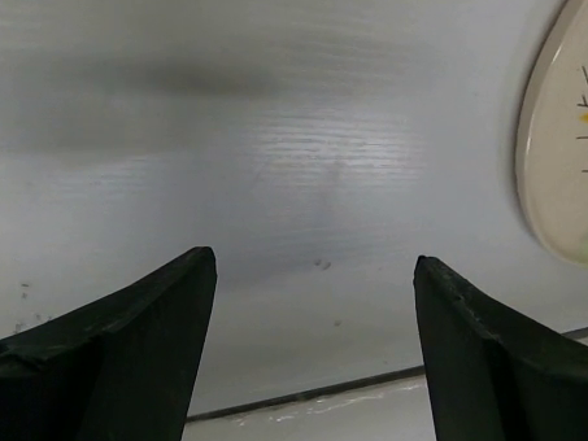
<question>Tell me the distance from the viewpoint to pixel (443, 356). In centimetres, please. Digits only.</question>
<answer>10.7</answer>
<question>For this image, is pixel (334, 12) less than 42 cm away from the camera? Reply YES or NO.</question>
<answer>YES.</answer>
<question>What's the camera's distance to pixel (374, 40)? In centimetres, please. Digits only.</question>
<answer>18.5</answer>
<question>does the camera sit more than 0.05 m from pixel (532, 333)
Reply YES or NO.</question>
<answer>YES.</answer>
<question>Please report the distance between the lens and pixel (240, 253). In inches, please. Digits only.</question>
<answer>8.4</answer>
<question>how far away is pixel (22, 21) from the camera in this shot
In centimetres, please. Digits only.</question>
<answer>14.8</answer>
